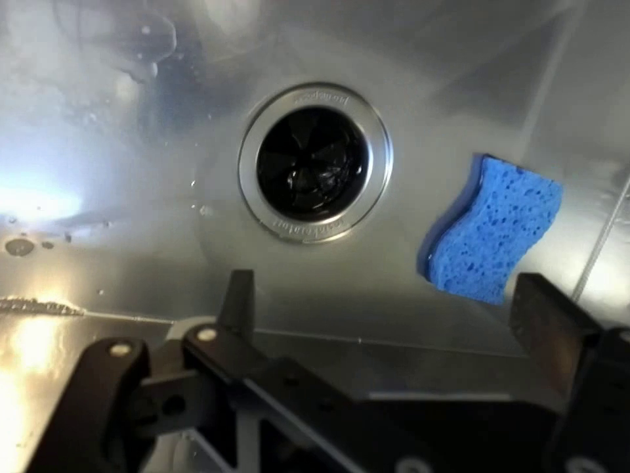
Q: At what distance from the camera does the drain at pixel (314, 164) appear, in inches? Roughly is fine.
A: Around 16in.
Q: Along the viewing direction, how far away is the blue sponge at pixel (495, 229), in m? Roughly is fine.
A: I'd estimate 0.40m.
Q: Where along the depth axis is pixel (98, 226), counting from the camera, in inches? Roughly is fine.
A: Estimated at 13in.
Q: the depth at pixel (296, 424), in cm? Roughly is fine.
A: Roughly 8cm from the viewpoint.
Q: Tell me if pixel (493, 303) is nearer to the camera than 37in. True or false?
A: True.
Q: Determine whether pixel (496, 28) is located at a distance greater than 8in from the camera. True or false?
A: True.
